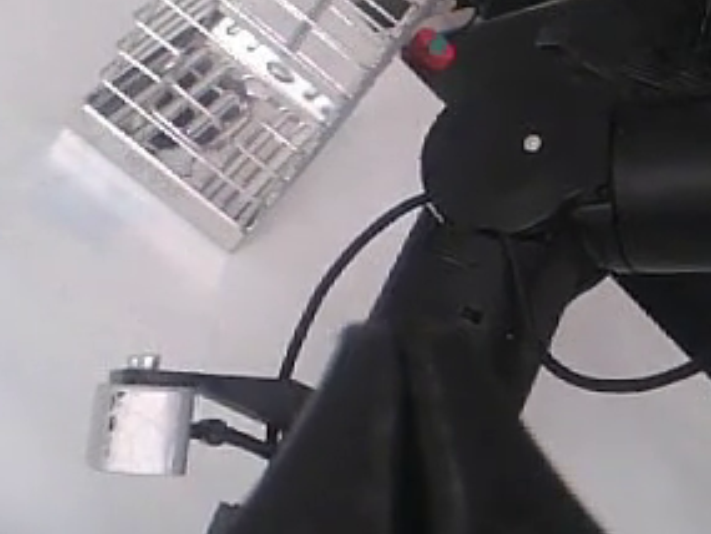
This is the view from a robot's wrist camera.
- farther object (the point at column 66, row 238 | the point at column 654, row 507): the point at column 654, row 507
- the point at column 56, row 255 depth value: 51.9 centimetres
- the point at column 81, row 370 camera depth: 48.7 centimetres
- true distance the point at column 123, row 298 to the point at column 654, row 507: 28.9 centimetres
